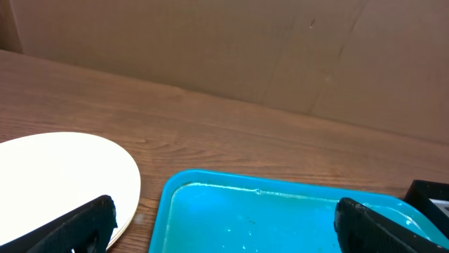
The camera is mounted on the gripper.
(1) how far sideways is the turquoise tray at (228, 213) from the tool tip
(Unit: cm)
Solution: Right 0.4 centimeters
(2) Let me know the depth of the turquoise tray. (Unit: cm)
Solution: 29.4 centimeters
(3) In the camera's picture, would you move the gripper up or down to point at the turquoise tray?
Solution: Down
